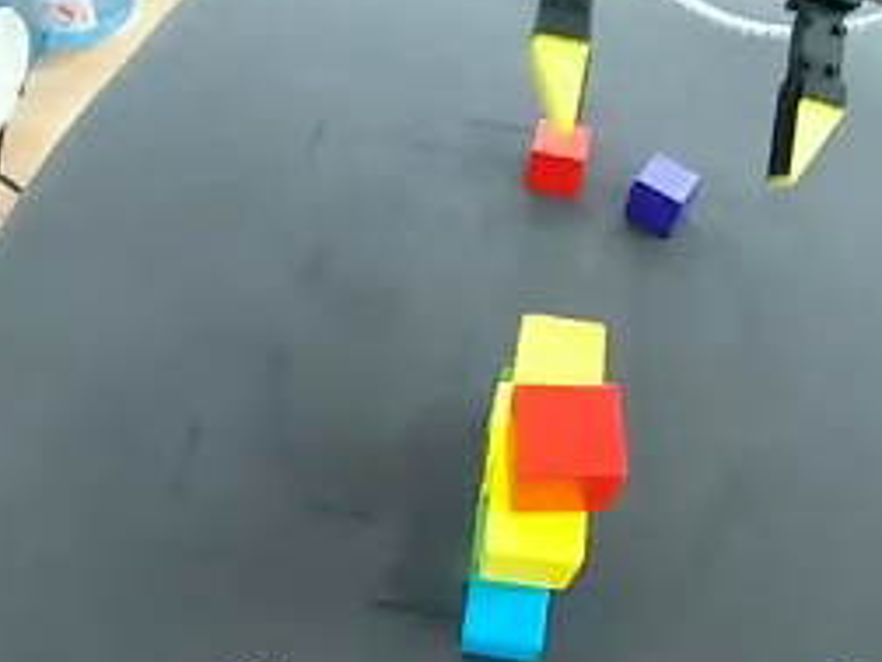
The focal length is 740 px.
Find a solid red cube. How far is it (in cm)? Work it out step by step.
Position in the image: (568, 432)
Edge pixels: (568, 387), (568, 506)
Size in pixels = 506 - 387 = 119 px
Physical size: about 3.5 cm
Distance from the camera = focal length * physical size / size in pixels = 740 * 3.5 / 119 = 21.8 cm
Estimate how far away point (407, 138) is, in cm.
42.8
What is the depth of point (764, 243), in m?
0.43
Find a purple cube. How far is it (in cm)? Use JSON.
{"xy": [663, 190], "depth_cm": 39.3}
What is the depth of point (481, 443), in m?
0.34
